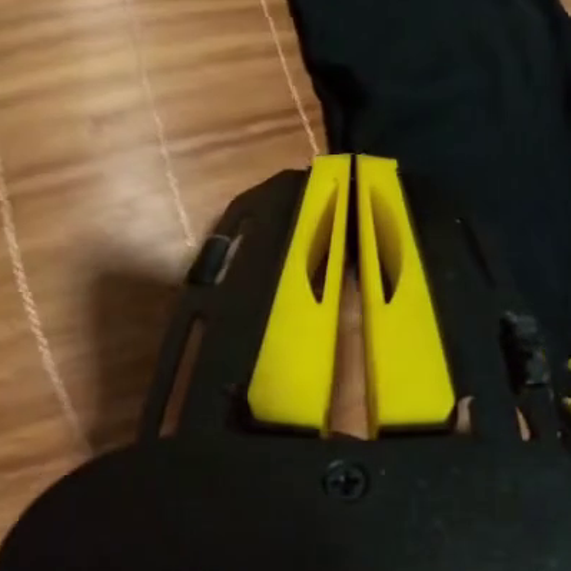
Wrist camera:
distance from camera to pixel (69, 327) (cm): 16
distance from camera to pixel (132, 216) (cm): 17
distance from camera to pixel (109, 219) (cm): 16
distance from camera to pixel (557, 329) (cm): 23
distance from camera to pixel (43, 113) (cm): 15
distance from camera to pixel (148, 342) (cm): 17
